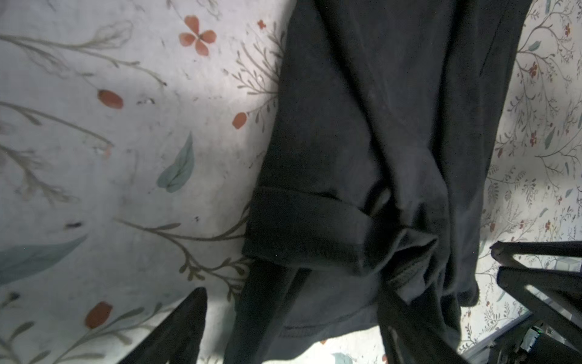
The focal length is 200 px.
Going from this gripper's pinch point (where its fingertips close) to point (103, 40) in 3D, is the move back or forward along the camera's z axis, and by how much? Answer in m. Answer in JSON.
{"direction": "back", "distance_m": 0.018}

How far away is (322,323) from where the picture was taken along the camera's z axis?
120mm

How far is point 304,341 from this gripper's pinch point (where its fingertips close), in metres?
0.049

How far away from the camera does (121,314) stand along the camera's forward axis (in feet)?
0.298

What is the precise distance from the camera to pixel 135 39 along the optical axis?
80mm

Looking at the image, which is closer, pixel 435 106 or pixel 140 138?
pixel 140 138

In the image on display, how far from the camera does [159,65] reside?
8.4cm

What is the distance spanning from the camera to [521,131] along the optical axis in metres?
0.231

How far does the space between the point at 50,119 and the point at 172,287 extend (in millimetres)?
78

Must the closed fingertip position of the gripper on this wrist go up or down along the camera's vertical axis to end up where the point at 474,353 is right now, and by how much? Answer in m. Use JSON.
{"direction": "down", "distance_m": 0.158}

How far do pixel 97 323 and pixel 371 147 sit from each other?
151mm

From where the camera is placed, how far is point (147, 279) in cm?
9.3

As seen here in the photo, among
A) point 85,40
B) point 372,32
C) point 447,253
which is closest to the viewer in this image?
point 85,40

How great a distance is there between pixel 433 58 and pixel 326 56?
87mm

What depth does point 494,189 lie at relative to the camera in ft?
0.734

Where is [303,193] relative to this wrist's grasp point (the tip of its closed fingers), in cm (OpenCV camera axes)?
(0.6, -4.6, 0.2)

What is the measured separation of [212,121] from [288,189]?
46 mm

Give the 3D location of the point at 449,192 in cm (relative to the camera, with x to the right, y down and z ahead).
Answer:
(11.3, 0.7, 14.6)

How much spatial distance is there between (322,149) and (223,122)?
0.161 ft

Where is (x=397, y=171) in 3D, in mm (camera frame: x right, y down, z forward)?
(63, -6, 121)

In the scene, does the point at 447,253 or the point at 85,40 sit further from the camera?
the point at 447,253

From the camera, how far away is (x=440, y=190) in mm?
138

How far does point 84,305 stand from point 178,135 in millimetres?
76

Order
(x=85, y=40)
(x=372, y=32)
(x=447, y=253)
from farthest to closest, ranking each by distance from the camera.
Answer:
(x=447, y=253) → (x=372, y=32) → (x=85, y=40)

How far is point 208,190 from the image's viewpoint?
0.099 m

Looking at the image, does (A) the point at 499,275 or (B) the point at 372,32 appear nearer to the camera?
(B) the point at 372,32

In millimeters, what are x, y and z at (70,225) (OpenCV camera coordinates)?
(-86, 16, 79)
